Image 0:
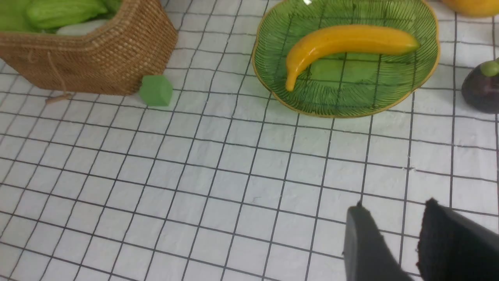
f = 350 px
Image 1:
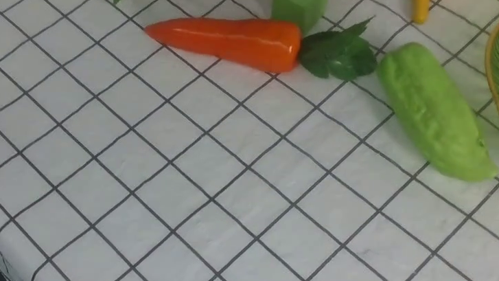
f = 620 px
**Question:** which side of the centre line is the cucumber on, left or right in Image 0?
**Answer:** left

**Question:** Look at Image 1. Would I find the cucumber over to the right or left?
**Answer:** right

